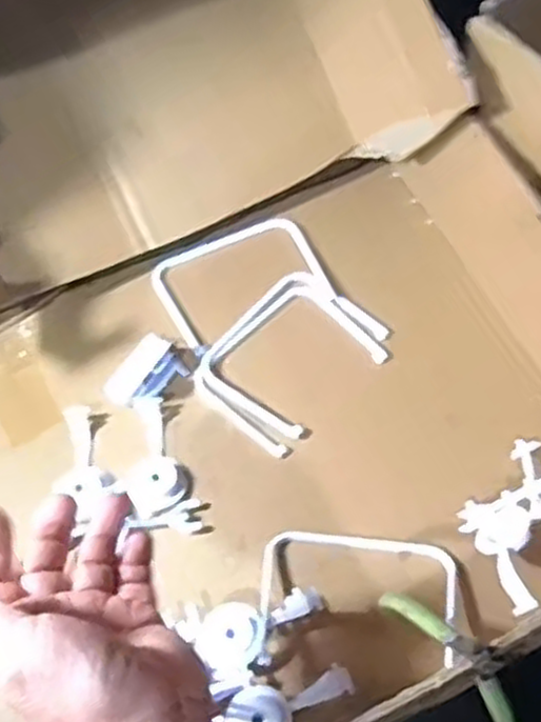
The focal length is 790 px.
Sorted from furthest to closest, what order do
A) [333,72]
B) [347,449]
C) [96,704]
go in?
[333,72]
[347,449]
[96,704]

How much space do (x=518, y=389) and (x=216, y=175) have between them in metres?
0.312

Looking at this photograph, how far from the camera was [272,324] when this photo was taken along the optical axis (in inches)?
25.81

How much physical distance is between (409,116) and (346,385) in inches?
8.64

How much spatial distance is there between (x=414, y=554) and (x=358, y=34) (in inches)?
16.04

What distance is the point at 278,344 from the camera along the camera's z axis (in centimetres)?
64.8

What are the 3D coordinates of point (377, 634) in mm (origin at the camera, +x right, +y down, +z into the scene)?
(75, 192, 547)

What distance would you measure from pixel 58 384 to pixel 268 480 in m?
0.189

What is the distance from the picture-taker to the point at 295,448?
2.000ft

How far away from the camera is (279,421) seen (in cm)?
61.6

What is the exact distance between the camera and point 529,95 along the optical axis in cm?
56.1

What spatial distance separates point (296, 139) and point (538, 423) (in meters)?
0.319

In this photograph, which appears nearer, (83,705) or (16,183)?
(83,705)

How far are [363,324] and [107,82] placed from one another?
297 mm

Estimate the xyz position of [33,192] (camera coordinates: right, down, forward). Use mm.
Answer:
(-188, -134, 643)

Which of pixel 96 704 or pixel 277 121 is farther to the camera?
pixel 277 121

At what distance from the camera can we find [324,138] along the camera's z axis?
2.276 ft

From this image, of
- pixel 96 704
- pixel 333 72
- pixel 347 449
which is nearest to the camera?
pixel 96 704

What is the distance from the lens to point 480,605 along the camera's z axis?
549mm

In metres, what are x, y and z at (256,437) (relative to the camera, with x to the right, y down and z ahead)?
(-0.011, 0.059, 0.613)

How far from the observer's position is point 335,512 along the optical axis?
588mm

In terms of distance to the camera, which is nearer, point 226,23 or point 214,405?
point 214,405

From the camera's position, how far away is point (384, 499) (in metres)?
0.594
